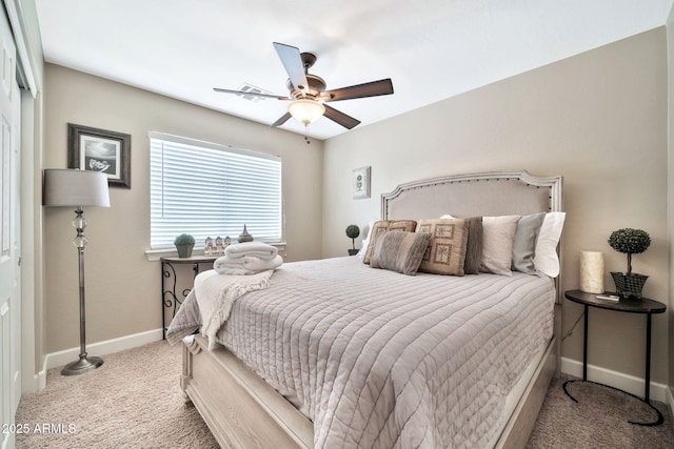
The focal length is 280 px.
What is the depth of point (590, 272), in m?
2.02
